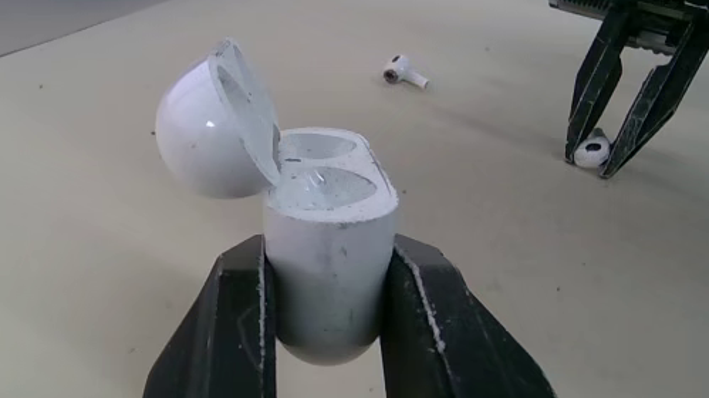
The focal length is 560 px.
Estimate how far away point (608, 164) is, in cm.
25.5
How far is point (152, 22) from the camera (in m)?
0.375
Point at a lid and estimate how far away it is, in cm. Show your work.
Location: (216, 128)
Endpoints: (183, 76), (258, 192)
Span in pixels = sqrt((258 - 183)^2 + (192 - 76)^2) = 138 px
Real span ≈ 1.8 cm
Distance from the camera = focal length * real span / span in pixels = 560 * 1.8 / 138 = 7.3 cm
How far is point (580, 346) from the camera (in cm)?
17.1
